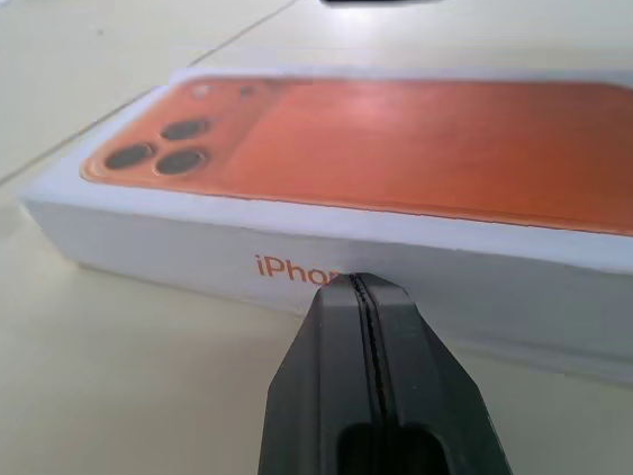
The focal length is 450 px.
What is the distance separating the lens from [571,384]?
10.3 cm

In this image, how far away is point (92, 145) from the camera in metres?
0.136

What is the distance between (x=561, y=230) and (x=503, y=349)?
0.109 ft

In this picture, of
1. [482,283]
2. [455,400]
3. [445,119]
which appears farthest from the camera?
[445,119]

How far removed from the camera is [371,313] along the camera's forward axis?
0.241 ft

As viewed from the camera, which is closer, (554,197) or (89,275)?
(554,197)

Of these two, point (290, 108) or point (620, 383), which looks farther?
point (290, 108)

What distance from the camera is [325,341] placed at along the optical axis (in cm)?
6.7

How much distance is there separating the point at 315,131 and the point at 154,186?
4.7 centimetres

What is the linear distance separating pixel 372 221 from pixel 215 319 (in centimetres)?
5.9

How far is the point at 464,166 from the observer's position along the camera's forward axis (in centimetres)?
10.9

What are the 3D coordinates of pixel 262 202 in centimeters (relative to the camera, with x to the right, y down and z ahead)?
(-1.3, -0.8, 10.5)

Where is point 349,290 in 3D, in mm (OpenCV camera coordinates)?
(6, 10, 82)

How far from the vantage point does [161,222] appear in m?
0.110

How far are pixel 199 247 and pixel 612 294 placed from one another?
91 millimetres

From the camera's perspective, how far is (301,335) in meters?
0.074

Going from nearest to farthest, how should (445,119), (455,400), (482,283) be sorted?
1. (455,400)
2. (482,283)
3. (445,119)

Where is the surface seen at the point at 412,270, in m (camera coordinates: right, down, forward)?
(0.020, 0.007, 0.094)

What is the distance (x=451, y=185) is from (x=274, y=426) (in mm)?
69

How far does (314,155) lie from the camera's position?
4.66 inches

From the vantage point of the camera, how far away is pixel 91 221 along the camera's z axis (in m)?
0.122

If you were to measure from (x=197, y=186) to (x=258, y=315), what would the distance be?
40mm

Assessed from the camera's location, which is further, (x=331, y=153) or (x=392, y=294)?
(x=331, y=153)
